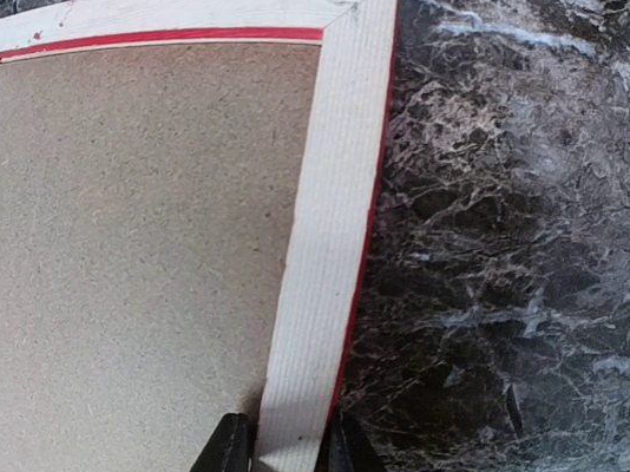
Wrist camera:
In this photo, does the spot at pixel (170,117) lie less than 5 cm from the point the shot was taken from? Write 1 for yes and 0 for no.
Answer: 0
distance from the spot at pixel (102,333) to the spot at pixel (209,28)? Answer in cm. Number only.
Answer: 9.2
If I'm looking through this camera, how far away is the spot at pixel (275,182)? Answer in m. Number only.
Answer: 0.098
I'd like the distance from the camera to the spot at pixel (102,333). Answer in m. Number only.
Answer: 0.105
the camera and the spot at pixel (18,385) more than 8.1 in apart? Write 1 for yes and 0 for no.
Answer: 0
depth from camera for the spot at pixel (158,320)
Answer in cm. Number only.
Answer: 10.2
